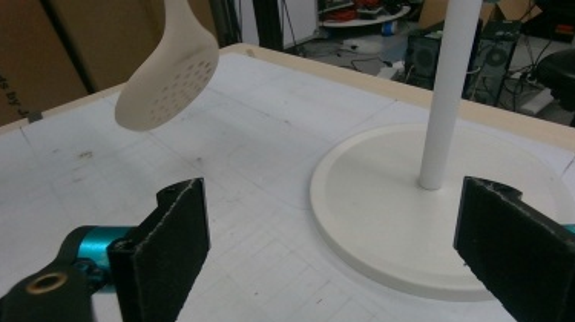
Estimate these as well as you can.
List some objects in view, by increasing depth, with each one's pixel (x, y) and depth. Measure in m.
black computer tower: [491, 65], 1.507 m
cardboard box: [109, 40], 1.524 m
black computer tower: [422, 54], 1.553 m
white round stand: [384, 19], 2.695 m

